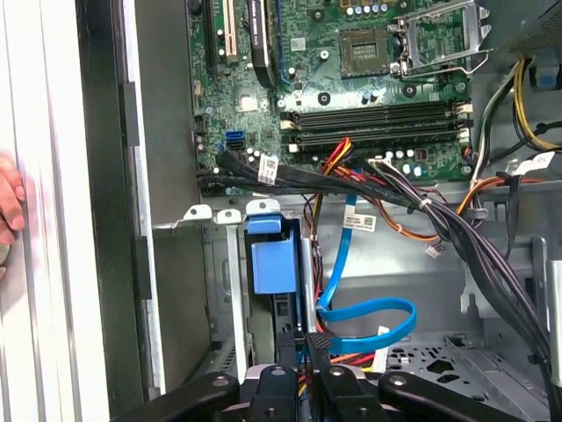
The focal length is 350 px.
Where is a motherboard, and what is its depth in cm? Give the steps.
Pixel: (293, 76)
Endpoints: (192, 91), (468, 91)
Span in pixels = 468 − 192 = 276 px
Actual span ≈ 24.4 cm
Depth = focal length × actual span / span in pixels = 350 × 24.4 / 276 = 30.9 cm
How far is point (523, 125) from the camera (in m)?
0.271
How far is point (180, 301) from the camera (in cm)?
24.9
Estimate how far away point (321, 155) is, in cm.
30.8
